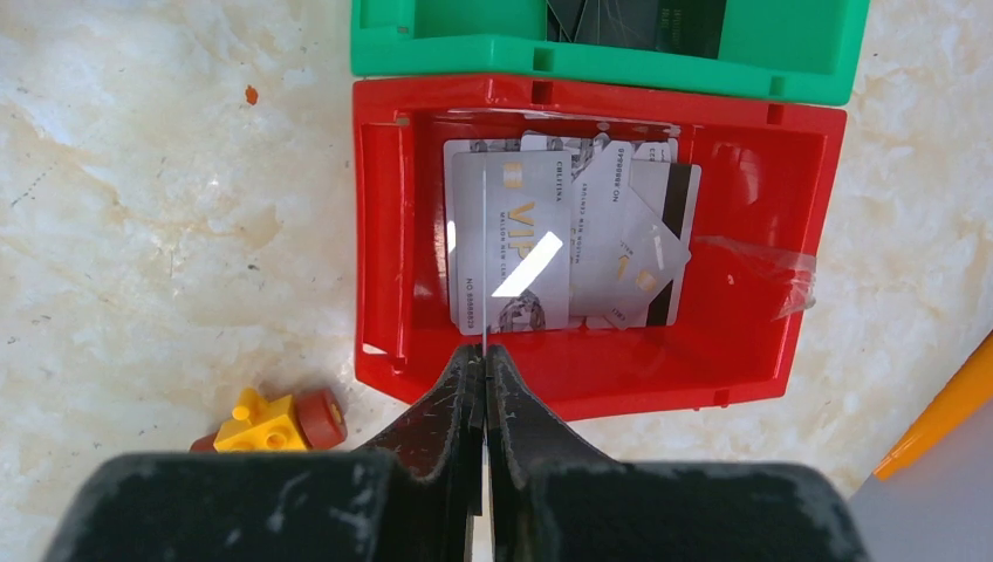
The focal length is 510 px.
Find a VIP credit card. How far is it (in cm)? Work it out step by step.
Position in the image: (512, 184)
Edge pixels: (510, 152), (515, 330)
Size in pixels = sqrt((515 - 510)**2 + (330 - 152)**2) = 178 px
True size ~ 8.5 cm
Distance from the camera = focal length * true size / size in pixels = 510 * 8.5 / 178 = 24.4 cm
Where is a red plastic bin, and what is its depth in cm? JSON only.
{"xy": [714, 360], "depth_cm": 23.2}
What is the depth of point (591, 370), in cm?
21.8
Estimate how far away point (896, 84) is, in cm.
29.0
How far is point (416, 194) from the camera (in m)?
0.227
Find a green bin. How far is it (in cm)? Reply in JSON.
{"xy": [774, 46], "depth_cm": 20.8}
